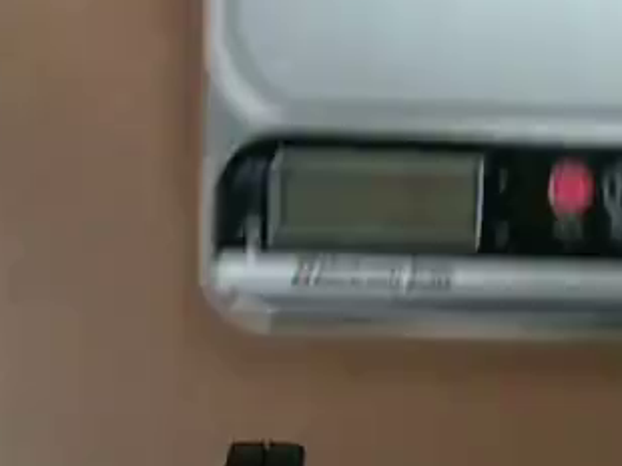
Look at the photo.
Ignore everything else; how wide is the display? The span of the display from edge to edge is 0.025 m.
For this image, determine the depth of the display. The camera depth at the display is 0.203 m.
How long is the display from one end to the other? Judging from the image, the display is about 0.054 m long.
